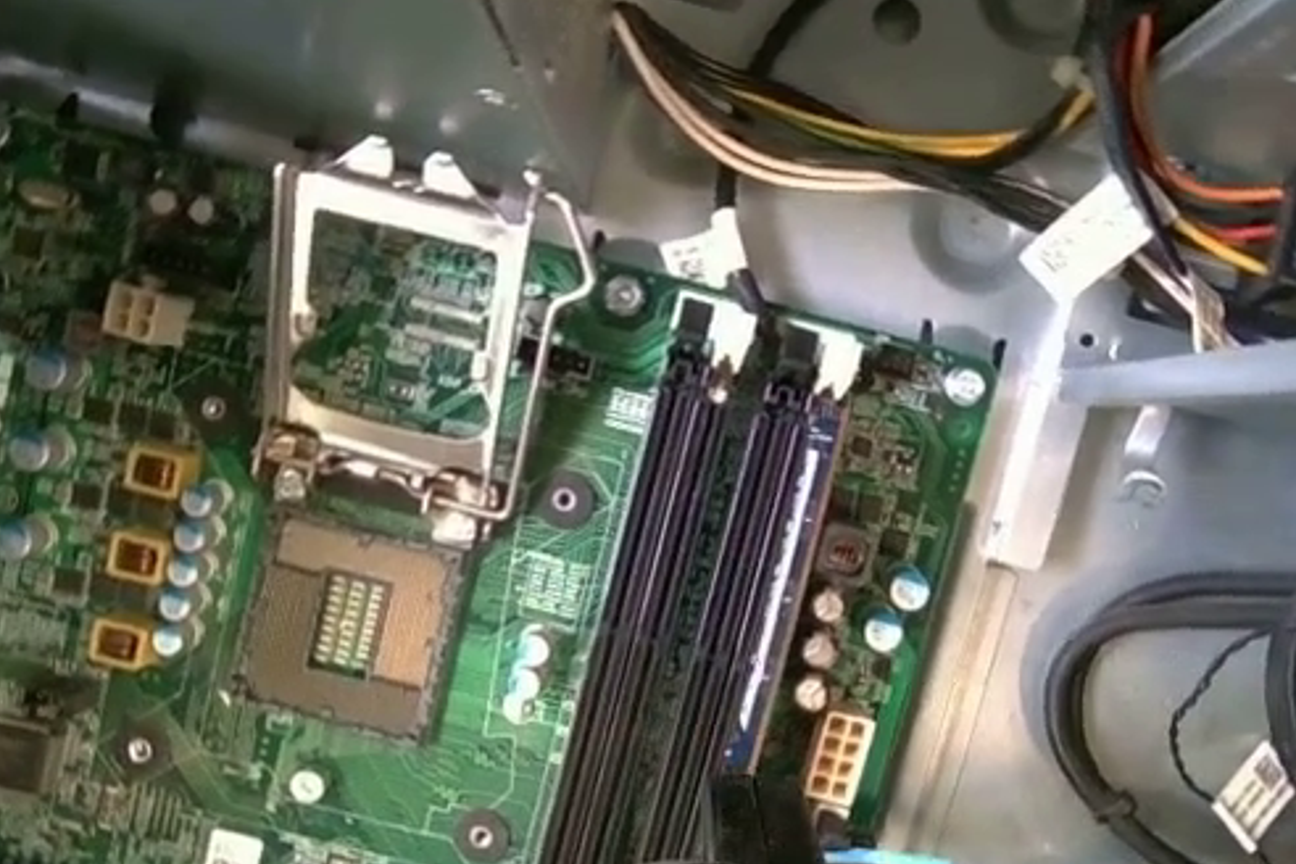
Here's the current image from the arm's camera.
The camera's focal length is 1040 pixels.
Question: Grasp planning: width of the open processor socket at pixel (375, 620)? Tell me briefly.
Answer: Probably around 1.6 inches.

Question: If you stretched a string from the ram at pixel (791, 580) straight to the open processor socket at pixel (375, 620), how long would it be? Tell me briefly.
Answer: Roughly 3.5 inches in a straight line.

